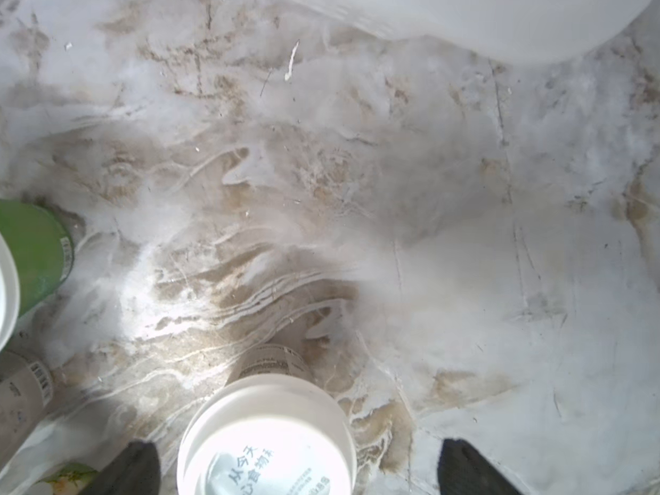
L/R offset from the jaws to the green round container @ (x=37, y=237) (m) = left by 0.119
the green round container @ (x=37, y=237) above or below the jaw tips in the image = above
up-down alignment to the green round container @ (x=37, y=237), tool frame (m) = up by 0.023
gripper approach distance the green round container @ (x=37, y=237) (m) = 0.083
